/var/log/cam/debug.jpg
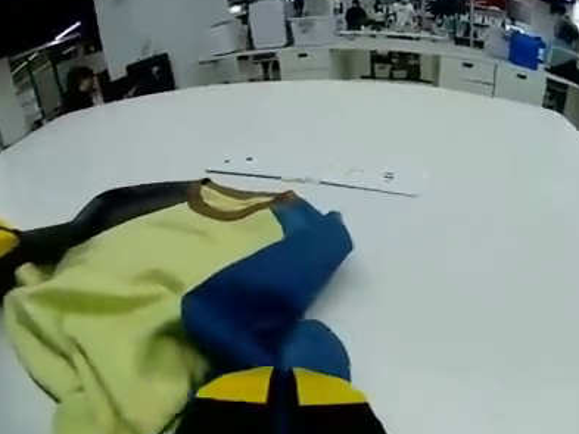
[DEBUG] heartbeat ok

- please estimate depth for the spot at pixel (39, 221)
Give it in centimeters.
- 38.8 centimetres
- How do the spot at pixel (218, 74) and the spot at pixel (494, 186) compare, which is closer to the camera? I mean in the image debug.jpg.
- the spot at pixel (494, 186)
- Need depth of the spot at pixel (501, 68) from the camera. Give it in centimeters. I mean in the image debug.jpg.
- 153.0 centimetres
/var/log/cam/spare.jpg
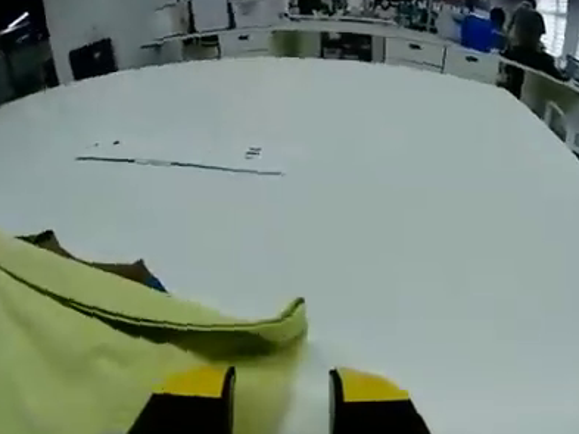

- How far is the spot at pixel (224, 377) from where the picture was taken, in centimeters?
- 9.1 centimetres
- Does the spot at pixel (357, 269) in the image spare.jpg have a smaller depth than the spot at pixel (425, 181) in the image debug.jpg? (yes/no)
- yes
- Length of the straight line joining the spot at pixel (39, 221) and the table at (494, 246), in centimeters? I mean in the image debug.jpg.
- 62.6 centimetres
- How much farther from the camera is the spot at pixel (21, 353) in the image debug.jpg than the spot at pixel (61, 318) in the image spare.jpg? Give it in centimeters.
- 4.2 centimetres
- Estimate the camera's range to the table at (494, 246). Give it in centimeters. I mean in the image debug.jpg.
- 25.6 centimetres
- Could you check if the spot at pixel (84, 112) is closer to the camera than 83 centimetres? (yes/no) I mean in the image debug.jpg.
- no
